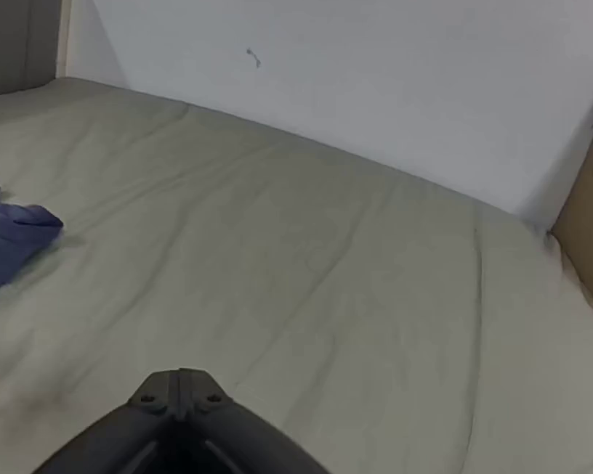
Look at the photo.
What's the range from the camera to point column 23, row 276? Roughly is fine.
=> Point column 23, row 276 sits about 0.34 m away.
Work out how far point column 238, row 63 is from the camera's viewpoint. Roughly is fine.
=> I'd estimate 1.00 m.
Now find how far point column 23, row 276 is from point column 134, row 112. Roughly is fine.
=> It comes to 0.63 m.
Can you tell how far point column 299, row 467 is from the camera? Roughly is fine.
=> Depth: 0.07 m.
